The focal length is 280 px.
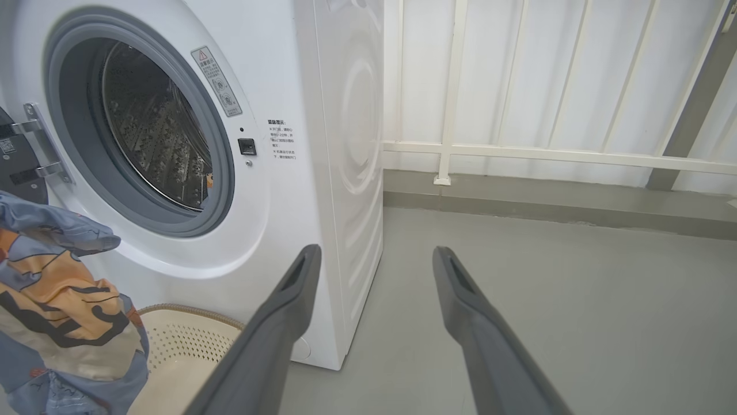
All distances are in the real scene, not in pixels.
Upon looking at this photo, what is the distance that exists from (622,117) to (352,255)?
3.498 feet

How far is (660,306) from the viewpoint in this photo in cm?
62.9

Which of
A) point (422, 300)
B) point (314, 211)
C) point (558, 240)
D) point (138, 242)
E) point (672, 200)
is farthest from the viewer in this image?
point (672, 200)

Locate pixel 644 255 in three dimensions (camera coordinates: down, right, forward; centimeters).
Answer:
(14.5, 81.3, 79.8)

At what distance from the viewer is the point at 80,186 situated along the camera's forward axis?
479 mm

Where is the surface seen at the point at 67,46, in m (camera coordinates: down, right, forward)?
(-0.214, -0.405, 0.348)

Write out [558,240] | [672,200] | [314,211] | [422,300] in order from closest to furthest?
[314,211] → [422,300] → [558,240] → [672,200]

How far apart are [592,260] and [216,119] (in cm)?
98.2

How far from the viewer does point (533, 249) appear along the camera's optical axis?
2.779 feet

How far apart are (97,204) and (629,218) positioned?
1.441m

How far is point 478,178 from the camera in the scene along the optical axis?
1.189m

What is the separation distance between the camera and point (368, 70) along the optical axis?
1.647 ft

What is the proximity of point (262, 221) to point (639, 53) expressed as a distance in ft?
3.956

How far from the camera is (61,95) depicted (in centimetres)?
40.1

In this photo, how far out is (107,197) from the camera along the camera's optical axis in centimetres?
47.6

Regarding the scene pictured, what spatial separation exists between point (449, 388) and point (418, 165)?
893 millimetres

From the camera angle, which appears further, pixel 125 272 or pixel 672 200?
pixel 672 200

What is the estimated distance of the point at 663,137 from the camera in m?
0.915

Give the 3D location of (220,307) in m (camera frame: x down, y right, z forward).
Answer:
(0.188, -0.277, 0.518)

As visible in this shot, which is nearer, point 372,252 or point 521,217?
point 372,252

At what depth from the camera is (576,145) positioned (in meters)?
1.012

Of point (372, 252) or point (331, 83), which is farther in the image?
point (372, 252)

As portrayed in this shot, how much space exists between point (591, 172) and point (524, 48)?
1.899ft
